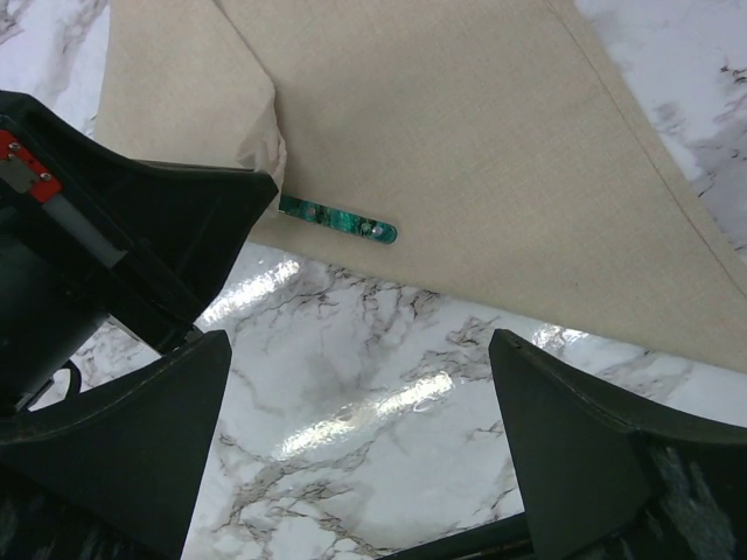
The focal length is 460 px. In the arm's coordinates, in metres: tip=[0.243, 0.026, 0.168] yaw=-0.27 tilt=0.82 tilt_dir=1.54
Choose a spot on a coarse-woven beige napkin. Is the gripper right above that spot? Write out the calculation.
Coarse-woven beige napkin: at (479, 125)
Going straight down, the gripper lands at: (426, 293)
Error right in the picture ≈ 0.034 m
Error up in the picture ≈ 0.104 m
Picture right, in the arm's axes = (cos(yaw), sin(yaw)) = (cos(-0.27), sin(-0.27)) = (0.964, -0.267)
Picture up, in the arm's axes = (-sin(yaw), cos(yaw)) = (0.267, 0.964)
Move = error right × picture right + error up × picture up = 0.034 × (0.964, -0.267) + 0.104 × (0.267, 0.964) = (0.061, 0.091) m
Goal = tip + move = (0.243, 0.026) + (0.061, 0.091) = (0.304, 0.117) m
Distance to move = √(0.061² + 0.091²) = 0.110 m
Lined up (within 0.02 m)? 0.110 ≥ 0.02, so no
